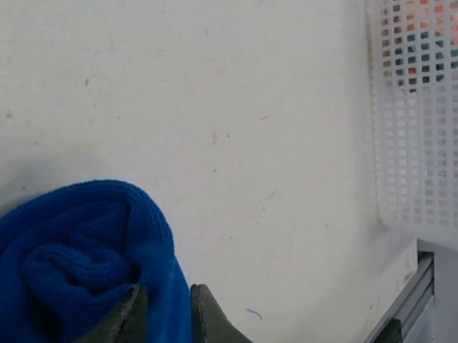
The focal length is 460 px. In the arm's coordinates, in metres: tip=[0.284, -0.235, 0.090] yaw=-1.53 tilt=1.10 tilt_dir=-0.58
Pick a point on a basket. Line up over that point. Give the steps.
Basket: at (439, 2)
Where the gripper would land: (105, 277)
Error right in the picture: about 0.368 m
Error up in the picture: about 0.212 m
Picture right, in the arm's axes = (cos(yaw), sin(yaw)) = (cos(-1.53), sin(-1.53)) = (0.041, -0.999)
Picture up, in the arm's axes = (-sin(yaw), cos(yaw)) = (0.999, 0.041)
Move = error right * picture right + error up * picture up = 0.368 * (0.041, -0.999) + 0.212 * (0.999, 0.041) = (0.227, -0.359) m
New position = tip + move = (0.284, -0.235) + (0.227, -0.359) = (0.511, -0.594) m
Length of the move = sqrt(0.227^2 + (-0.359)^2) = 0.425 m
Lined up to begin with (within 0.02 m)? 0.425 >= 0.02, so no
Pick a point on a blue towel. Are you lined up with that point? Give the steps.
Blue towel: at (44, 273)
Where the gripper would land: (105, 277)
Error right in the picture: about -0.015 m
Error up in the picture: about 0.001 m
Picture right, in the arm's axes = (cos(yaw), sin(yaw)) = (cos(-1.53), sin(-1.53)) = (0.041, -0.999)
Picture up, in the arm's axes = (-sin(yaw), cos(yaw)) = (0.999, 0.041)
Move = error right * picture right + error up * picture up = -0.015 * (0.041, -0.999) + 0.001 * (0.999, 0.041) = (0.000, 0.015) m
New position = tip + move = (0.284, -0.235) + (0.000, 0.015) = (0.284, -0.220) m
Length of the move = sqrt(0.000^2 + 0.015^2) = 0.015 m
Lined up (within 0.02 m)? 0.015 < 0.02, so yes
